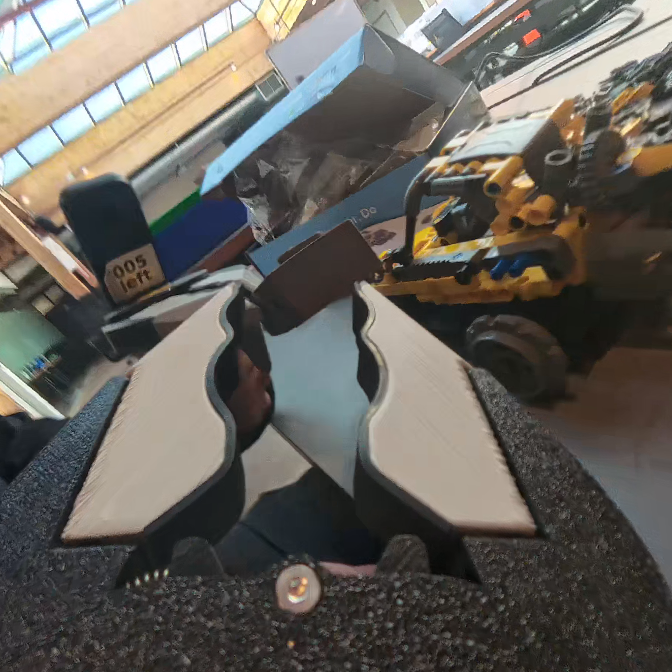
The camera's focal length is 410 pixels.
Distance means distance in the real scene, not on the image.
distance from the spot at (275, 529) to the spot at (223, 249) is roughly 721 millimetres
Along the camera's viewing axis, the spot at (32, 129) is 4418 millimetres out.
Straight-line distance, the spot at (451, 259) to the spot at (32, 129): 6052 millimetres.
In this photo, of the spot at (275, 529) and the spot at (378, 178), the one closer to the camera is the spot at (275, 529).
From where the picture was taken, the spot at (223, 249) is about 842 millimetres away.
Of the spot at (451, 259) and the spot at (101, 223), the shallower in depth is the spot at (451, 259).
The distance from the camera to the spot at (516, 267) is 156 millimetres.
